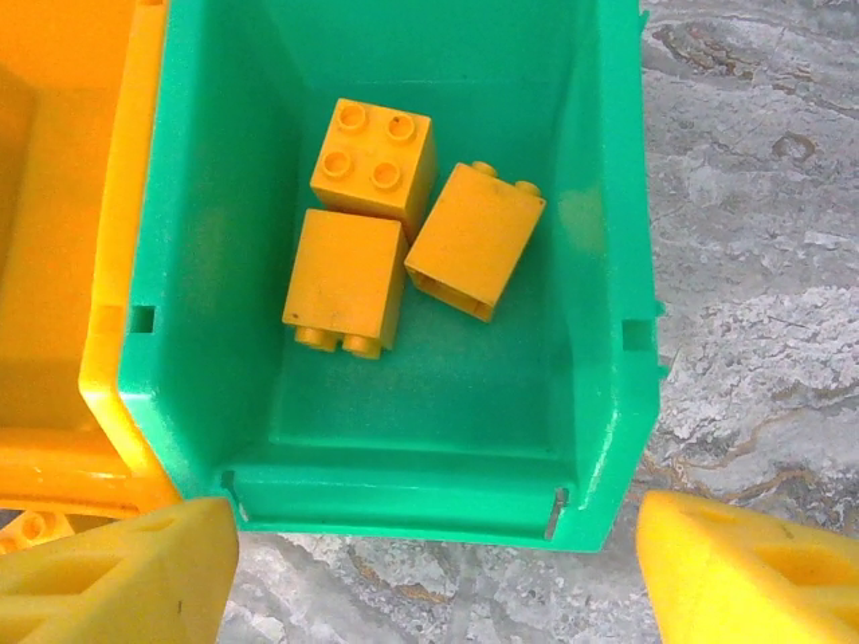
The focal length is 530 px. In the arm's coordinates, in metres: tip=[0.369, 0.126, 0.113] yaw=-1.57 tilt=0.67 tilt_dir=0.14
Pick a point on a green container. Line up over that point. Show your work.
Green container: pixel (481, 430)
Spot straight below the gripper: (456, 492)
Error right in the image: about 0.006 m
Error up in the image: about 0.017 m
Image right, in the arm's axes = (cos(yaw), sin(yaw)) = (cos(-1.57), sin(-1.57)) = (0.001, -1.000)
Image up, in the arm's axes = (-sin(yaw), cos(yaw)) = (1.000, 0.001)
Move = error right * image right + error up * image up = 0.006 * (0.001, -1.000) + 0.017 * (1.000, 0.001) = (0.017, -0.006) m
Goal = tip + move = (0.369, 0.126) + (0.017, -0.006) = (0.386, 0.120) m
Length of the move = sqrt(0.017^2 + (-0.006)^2) = 0.018 m
Already lined up (within 0.02 m)? 0.018 < 0.02, so yes
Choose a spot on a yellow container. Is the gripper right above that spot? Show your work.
Yellow container: pixel (78, 61)
Spot straight below the gripper: (456, 492)
Error right in the image: about -0.145 m
Error up in the image: about 0.161 m
Image right, in the arm's axes = (cos(yaw), sin(yaw)) = (cos(-1.57), sin(-1.57)) = (0.001, -1.000)
Image up, in the arm's axes = (-sin(yaw), cos(yaw)) = (1.000, 0.001)
Move = error right * image right + error up * image up = -0.145 * (0.001, -1.000) + 0.161 * (1.000, 0.001) = (0.161, 0.145) m
Goal = tip + move = (0.369, 0.126) + (0.161, 0.145) = (0.530, 0.271) m
Length of the move = sqrt(0.161^2 + 0.145^2) = 0.217 m
Lined up (within 0.02 m)? 0.217 >= 0.02, so no
